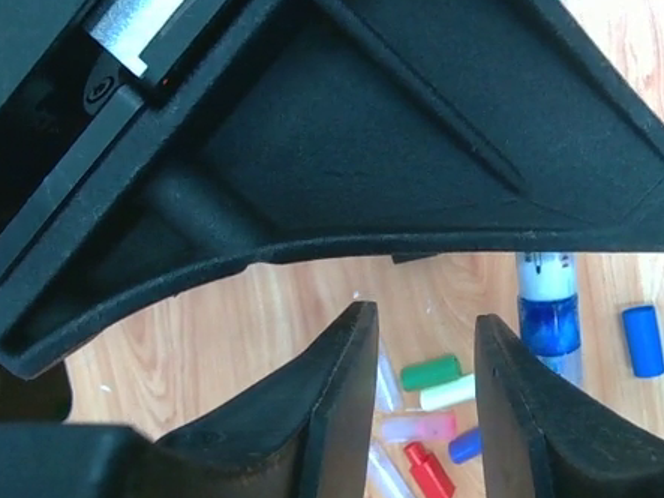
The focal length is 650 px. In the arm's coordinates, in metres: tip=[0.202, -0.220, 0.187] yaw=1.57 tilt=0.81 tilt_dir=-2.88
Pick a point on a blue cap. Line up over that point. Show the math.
Blue cap: at (642, 332)
Where the gripper would land: (524, 248)
Gap right in the image ~ 0.057 m
Gap up in the image ~ -0.035 m
Image right, in the arm's axes = (cos(yaw), sin(yaw)) = (cos(1.57), sin(1.57)) = (0.001, 1.000)
Image up, in the arm's axes = (-sin(yaw), cos(yaw)) = (-1.000, 0.001)
Move = gap right * image right + gap up * image up = 0.057 * (0.001, 1.000) + (-0.035) * (-1.000, 0.001) = (0.035, 0.057) m
Goal = tip + move = (0.202, -0.220) + (0.035, 0.057) = (0.237, -0.163) m
Distance to move = sqrt(0.035**2 + 0.057**2) = 0.067 m
Lined up before the move (within 0.02 m)? 0.067 >= 0.02, so no
